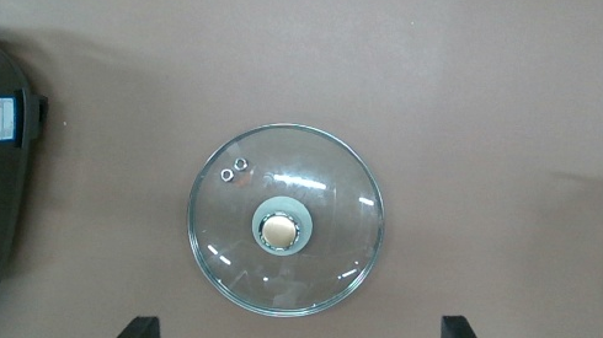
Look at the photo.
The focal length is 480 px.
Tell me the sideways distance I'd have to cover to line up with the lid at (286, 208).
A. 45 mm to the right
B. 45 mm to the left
B.
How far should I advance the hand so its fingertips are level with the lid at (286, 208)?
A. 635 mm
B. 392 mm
B.
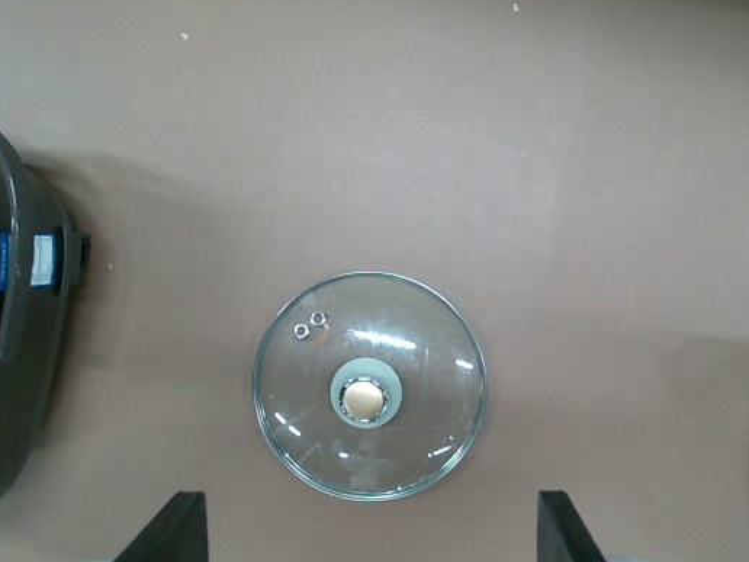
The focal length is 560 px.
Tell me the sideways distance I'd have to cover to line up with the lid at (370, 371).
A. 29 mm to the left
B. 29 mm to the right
A.
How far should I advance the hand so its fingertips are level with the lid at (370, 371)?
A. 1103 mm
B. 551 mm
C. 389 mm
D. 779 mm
C.
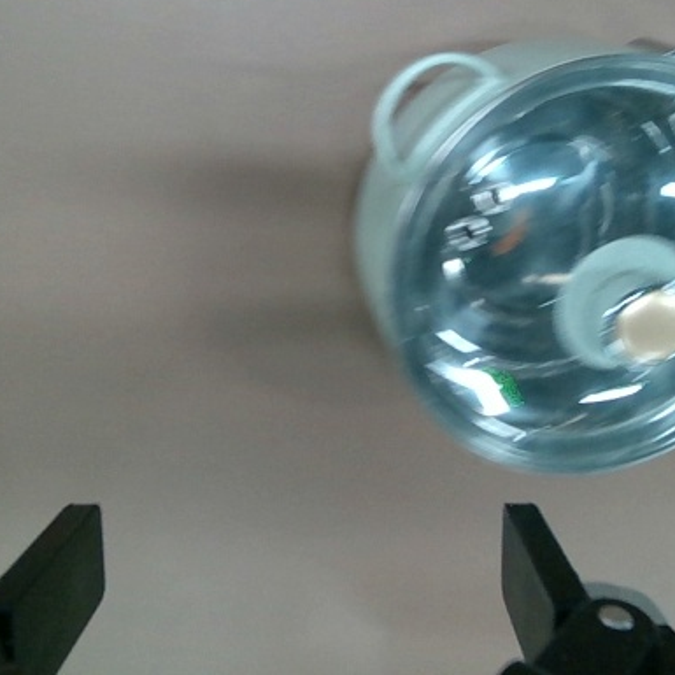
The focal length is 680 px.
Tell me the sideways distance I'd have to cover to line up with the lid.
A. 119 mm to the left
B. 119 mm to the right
B.
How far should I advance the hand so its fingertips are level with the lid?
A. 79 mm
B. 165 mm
B.
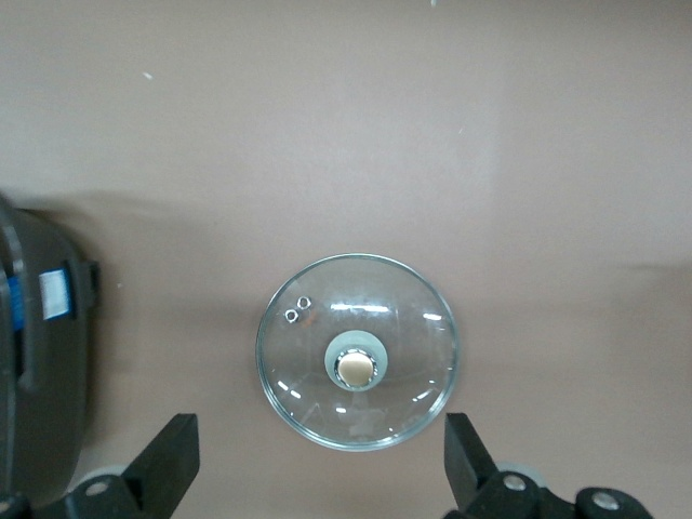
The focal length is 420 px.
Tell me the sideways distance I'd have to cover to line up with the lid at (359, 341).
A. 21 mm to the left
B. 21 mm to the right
B.
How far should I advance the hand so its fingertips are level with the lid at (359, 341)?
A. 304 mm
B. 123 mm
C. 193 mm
A.
